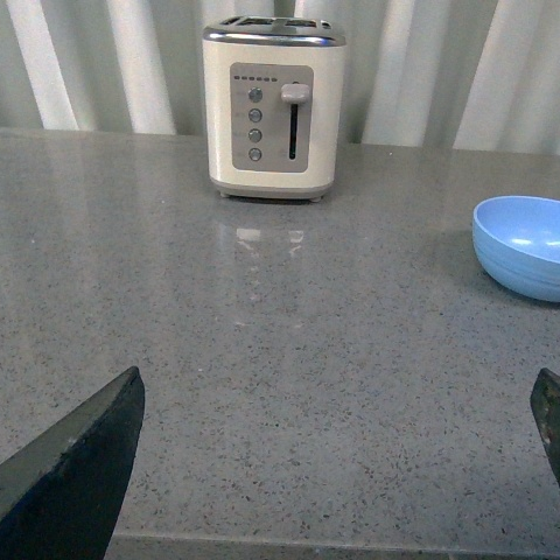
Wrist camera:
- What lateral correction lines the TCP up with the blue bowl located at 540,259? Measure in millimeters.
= right 181
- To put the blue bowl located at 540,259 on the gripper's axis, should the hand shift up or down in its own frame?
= down
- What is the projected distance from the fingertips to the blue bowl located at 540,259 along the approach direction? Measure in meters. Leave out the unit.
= 0.235
